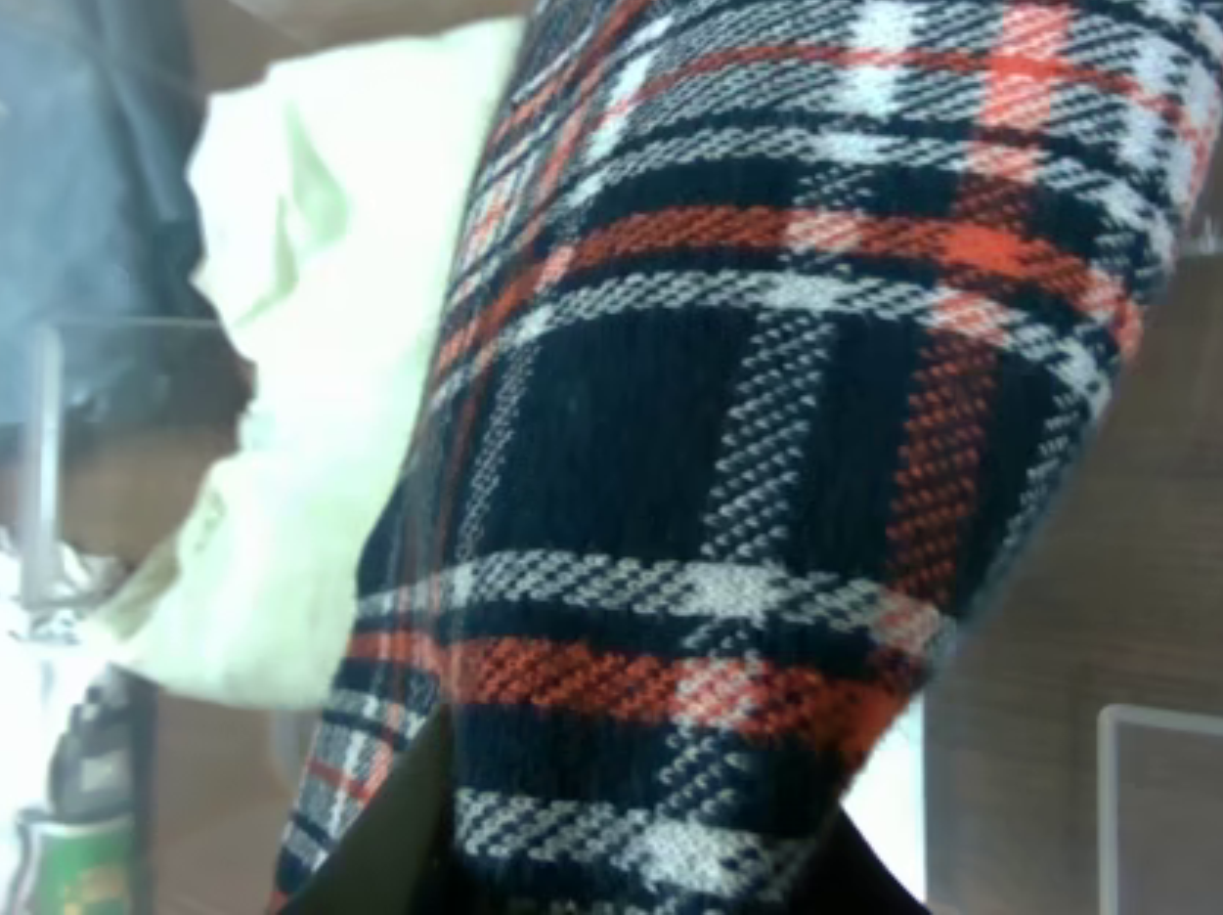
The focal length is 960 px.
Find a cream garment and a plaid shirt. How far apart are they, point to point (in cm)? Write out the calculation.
Cream garment: at (338, 151), depth: about 24.9 cm
Plaid shirt: at (690, 353), depth: about 6.7 cm
Difference across the image: about 9.8 cm
Depth difference = 24.9 - 6.7 = 18.2 cm
Straight-line distance = sqrt(difference across the image^2 + depth difference^2) = sqrt(9.8^2 + 18.2^2) = 20.7 cm
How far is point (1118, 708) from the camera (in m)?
0.218
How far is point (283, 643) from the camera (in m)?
0.236
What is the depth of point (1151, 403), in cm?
21.8
